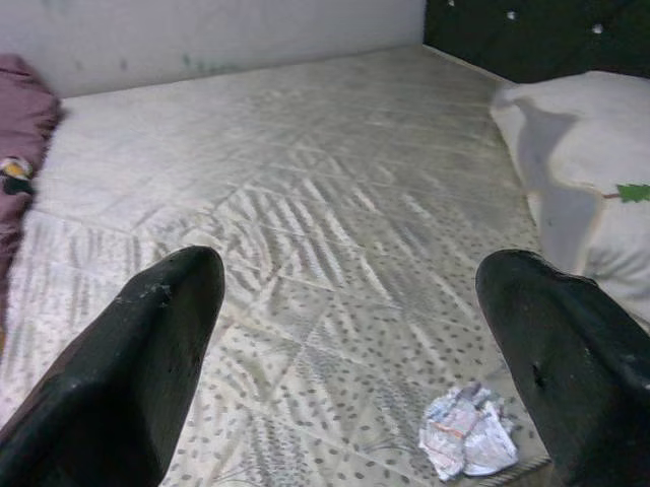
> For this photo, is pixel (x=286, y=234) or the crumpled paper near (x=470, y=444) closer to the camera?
crumpled paper near (x=470, y=444)
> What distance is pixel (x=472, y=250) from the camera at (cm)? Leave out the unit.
61.8
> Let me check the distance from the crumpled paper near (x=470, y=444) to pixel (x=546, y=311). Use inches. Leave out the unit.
14.2
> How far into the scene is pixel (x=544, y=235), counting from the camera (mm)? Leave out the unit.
578
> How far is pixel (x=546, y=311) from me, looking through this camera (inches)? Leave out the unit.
2.8
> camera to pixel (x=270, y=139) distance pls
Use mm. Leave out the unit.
933
